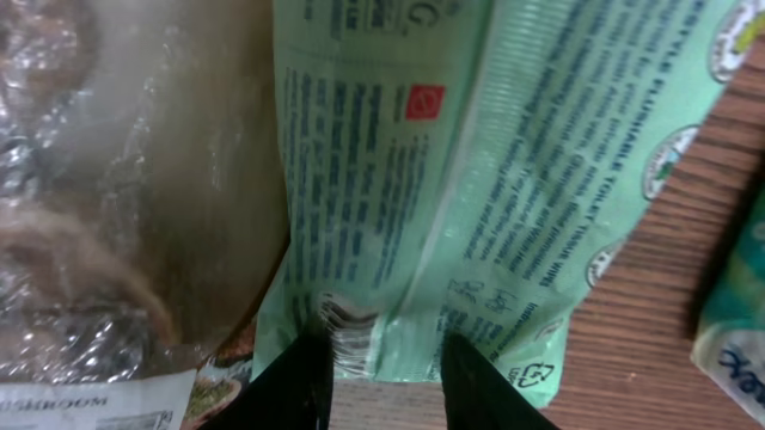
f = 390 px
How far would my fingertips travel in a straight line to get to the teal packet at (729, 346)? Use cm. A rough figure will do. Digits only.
9
